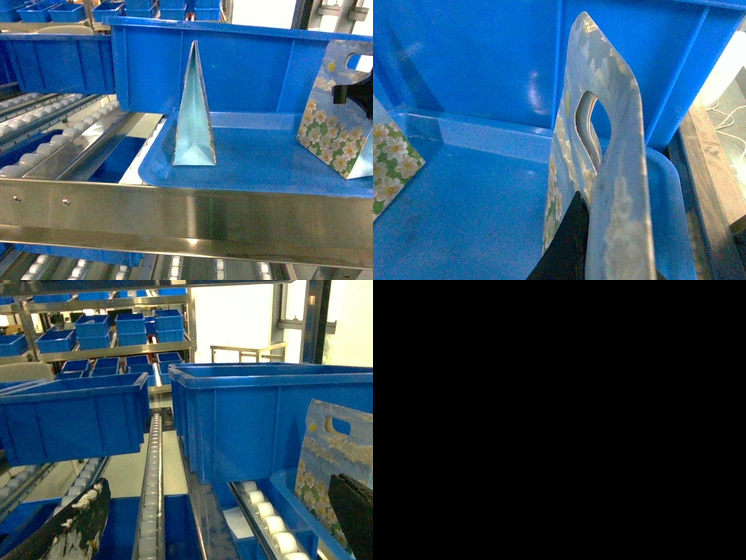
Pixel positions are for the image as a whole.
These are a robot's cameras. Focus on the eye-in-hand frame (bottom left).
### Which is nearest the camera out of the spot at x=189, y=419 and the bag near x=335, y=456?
bag near x=335, y=456

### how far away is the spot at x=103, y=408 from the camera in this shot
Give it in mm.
628

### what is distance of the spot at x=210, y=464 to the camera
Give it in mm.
419

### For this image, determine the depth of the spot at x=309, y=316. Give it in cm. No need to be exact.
85

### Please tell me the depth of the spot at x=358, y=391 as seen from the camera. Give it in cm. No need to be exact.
42

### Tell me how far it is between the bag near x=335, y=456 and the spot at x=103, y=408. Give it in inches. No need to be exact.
19

